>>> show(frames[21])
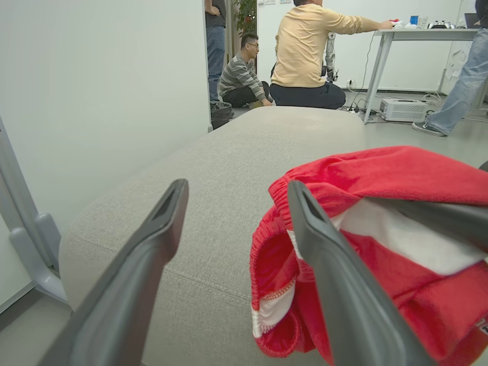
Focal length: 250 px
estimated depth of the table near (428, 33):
210.8 cm
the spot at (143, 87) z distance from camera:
86.9 cm
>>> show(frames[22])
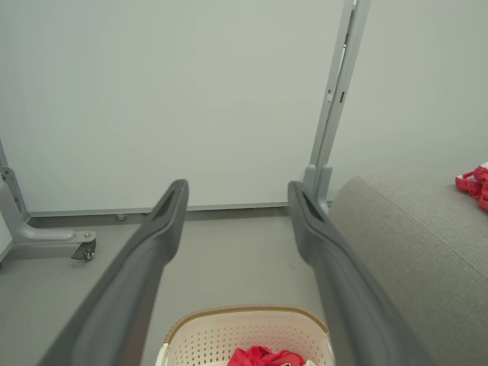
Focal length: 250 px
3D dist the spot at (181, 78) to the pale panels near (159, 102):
9.0 cm
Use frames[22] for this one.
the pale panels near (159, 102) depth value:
68.8 cm
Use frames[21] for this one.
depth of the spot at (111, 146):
78.4 cm
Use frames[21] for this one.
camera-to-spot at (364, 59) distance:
321.9 cm
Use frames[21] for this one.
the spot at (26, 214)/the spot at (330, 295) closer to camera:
the spot at (330, 295)
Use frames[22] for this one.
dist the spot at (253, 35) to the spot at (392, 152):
67.9 cm
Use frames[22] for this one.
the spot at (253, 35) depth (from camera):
67.0 cm
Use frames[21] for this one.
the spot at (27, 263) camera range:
58.5 cm
